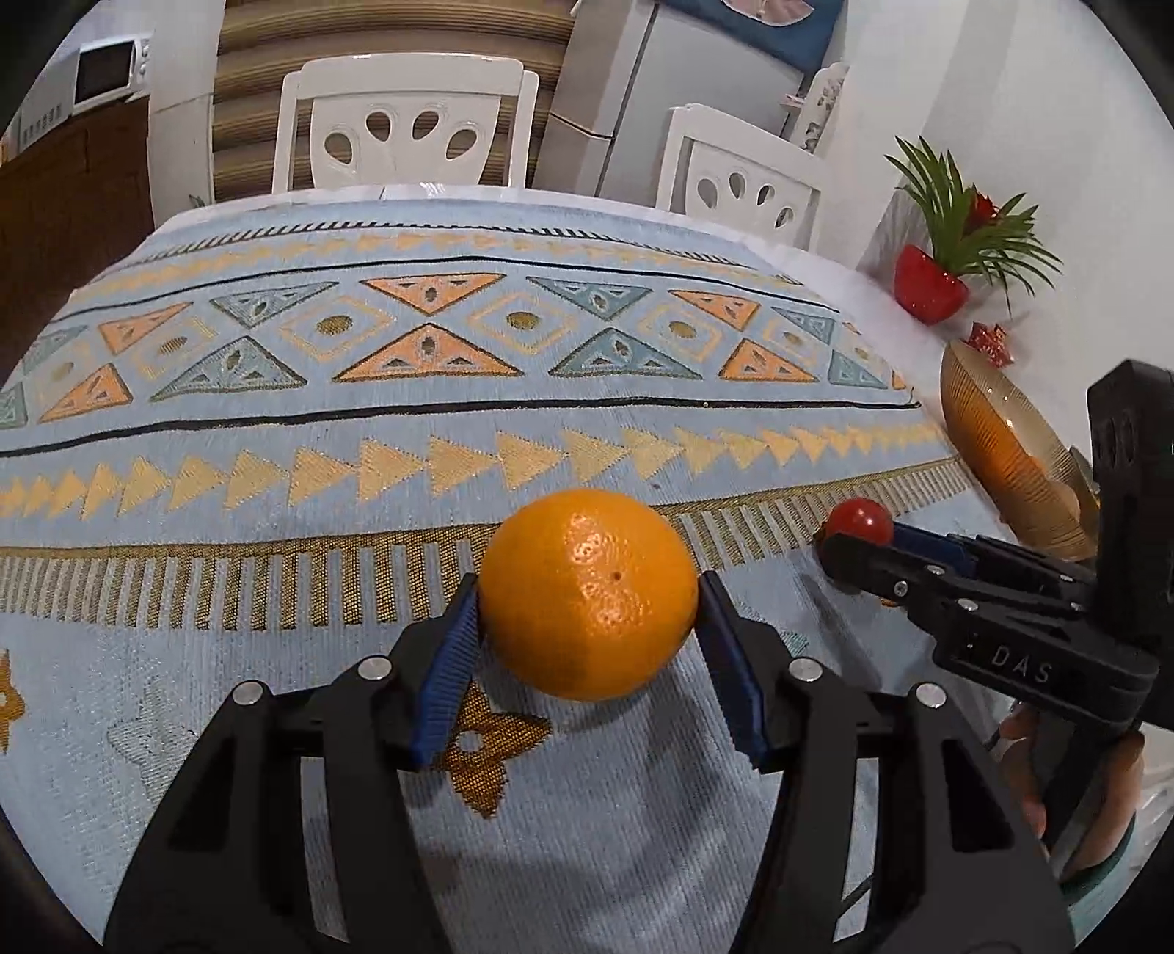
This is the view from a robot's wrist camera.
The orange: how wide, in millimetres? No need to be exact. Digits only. 54
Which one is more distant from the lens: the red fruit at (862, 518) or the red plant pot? red plant pot
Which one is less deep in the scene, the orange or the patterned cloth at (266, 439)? orange
